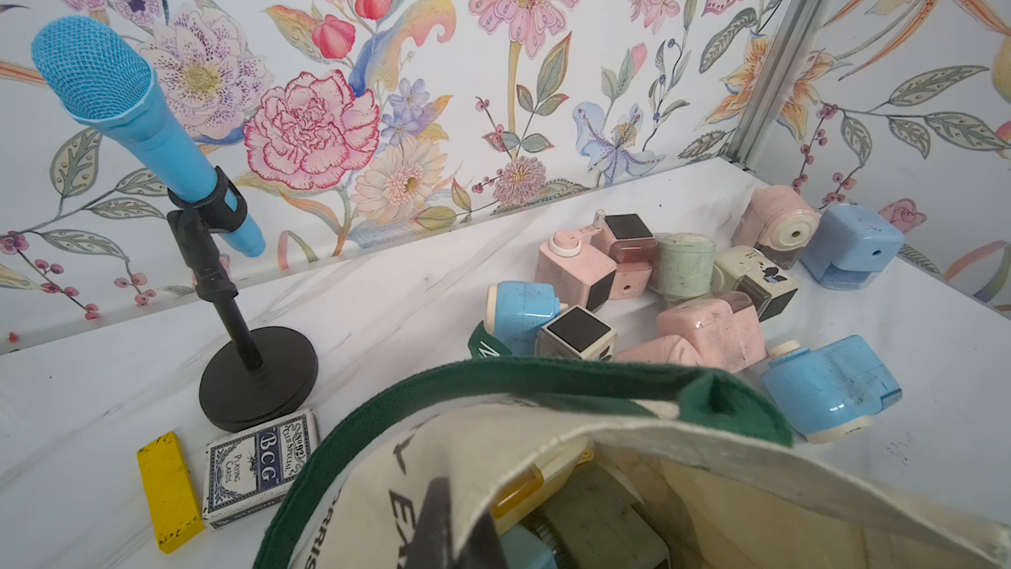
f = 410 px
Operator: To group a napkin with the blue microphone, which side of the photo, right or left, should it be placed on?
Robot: left
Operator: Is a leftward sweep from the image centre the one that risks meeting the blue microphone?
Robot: yes
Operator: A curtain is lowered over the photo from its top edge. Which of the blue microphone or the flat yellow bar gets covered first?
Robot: the blue microphone
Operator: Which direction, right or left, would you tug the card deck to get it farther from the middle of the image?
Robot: left
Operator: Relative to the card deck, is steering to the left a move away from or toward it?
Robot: toward
